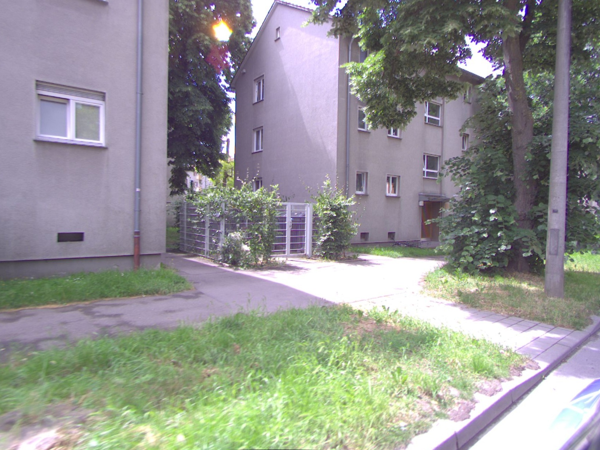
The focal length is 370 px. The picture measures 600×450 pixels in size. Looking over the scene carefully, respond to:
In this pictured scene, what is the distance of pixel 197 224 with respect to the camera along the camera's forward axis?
11565 millimetres

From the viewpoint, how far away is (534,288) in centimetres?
710

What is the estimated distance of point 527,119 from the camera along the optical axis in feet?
28.7

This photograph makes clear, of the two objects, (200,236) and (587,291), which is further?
(200,236)

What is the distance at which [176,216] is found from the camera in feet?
43.0

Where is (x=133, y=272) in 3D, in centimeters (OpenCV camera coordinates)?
(-330, 90, 718)

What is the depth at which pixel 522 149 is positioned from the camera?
28.7 feet

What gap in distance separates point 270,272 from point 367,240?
30.4 feet

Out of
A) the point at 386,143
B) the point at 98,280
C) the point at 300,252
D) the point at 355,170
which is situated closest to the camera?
the point at 98,280

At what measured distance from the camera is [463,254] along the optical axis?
951cm

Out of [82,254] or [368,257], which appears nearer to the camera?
[82,254]

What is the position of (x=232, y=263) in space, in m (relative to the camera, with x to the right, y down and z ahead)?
(-1.83, 1.01, 9.97)

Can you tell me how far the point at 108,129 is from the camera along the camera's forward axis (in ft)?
23.8

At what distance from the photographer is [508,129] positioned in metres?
9.17

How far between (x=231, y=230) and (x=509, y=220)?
6.76m

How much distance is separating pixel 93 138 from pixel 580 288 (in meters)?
9.69

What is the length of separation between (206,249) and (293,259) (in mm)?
2668

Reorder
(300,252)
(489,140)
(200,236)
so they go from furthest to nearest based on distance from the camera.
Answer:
(300,252) > (200,236) > (489,140)

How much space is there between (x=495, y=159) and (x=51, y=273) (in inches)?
420

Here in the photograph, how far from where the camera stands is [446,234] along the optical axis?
1034 cm

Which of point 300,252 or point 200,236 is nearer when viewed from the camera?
point 200,236

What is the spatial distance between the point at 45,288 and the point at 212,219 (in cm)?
505

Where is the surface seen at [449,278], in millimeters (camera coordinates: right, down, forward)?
(3231, 1102, 8286)
